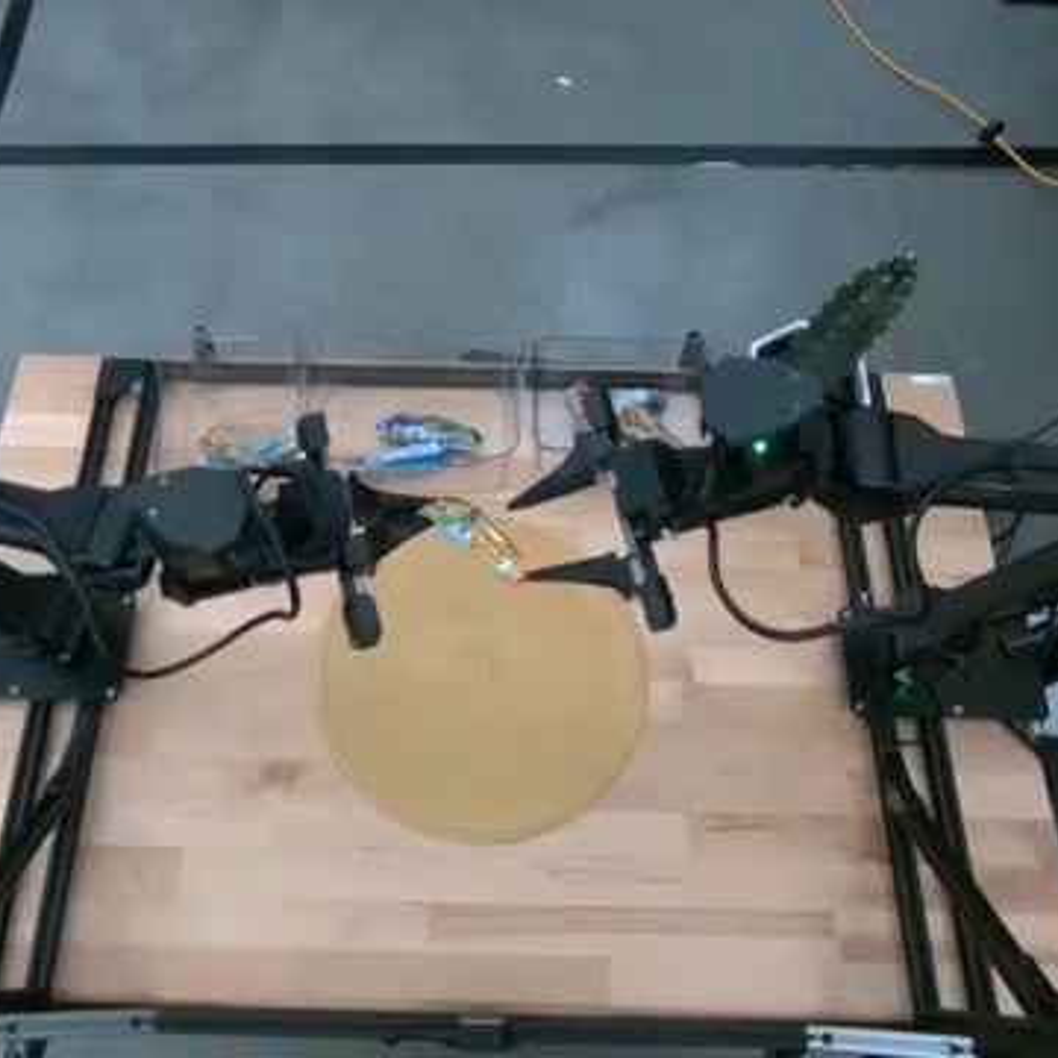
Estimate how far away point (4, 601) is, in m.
0.867
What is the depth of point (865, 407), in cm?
65.5
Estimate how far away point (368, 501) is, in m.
0.710
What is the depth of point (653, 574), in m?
0.649
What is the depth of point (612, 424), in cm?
68.3
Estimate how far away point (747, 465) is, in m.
0.620
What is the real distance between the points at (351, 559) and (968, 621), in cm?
57.6
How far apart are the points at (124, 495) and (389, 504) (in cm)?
19.4
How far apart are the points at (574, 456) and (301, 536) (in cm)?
20.6
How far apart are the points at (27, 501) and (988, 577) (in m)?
0.808
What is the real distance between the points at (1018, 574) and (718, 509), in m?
0.337
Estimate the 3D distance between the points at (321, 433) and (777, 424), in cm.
33.0
